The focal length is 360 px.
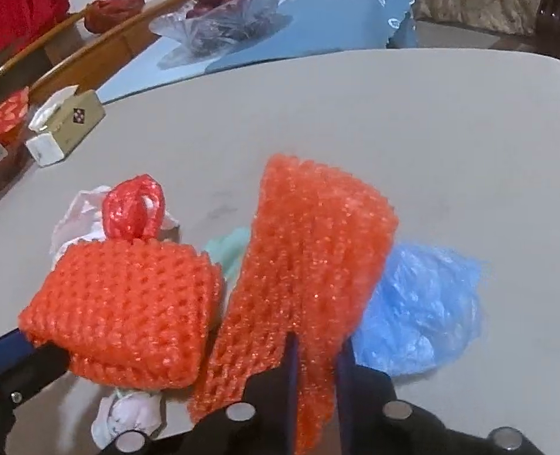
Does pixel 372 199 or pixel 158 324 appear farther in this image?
pixel 158 324

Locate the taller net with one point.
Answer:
[310, 261]

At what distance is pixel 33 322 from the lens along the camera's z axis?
0.486ft

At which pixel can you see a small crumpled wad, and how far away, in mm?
[128,414], 148 mm

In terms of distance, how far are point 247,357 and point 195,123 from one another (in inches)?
12.44

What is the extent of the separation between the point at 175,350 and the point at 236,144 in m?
0.23

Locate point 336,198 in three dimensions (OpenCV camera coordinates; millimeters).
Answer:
(17, -9, 110)

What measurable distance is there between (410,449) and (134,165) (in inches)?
14.80

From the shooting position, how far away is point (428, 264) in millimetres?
132

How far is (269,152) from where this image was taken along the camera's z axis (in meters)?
0.30

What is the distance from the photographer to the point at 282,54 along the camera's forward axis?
1.503 feet

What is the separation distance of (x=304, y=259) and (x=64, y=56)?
53.73 inches

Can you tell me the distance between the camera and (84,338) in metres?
0.14

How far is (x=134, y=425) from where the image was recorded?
0.15 m

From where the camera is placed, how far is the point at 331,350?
106 mm

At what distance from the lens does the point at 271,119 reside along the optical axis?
0.34 metres

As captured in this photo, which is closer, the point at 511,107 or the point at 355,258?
the point at 355,258

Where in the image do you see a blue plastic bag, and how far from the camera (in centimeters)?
[421, 302], 12.5 centimeters

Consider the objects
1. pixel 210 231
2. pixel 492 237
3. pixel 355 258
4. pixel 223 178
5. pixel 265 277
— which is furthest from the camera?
pixel 223 178

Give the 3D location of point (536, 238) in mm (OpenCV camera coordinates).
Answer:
(150, 4, 172)
